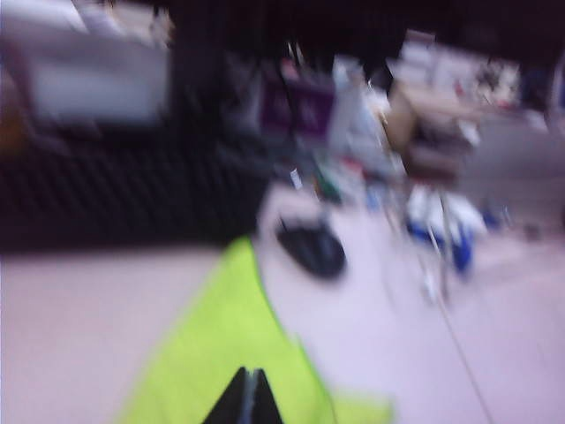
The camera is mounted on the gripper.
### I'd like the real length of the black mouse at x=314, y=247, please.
81 millimeters

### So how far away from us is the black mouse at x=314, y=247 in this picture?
460 millimeters

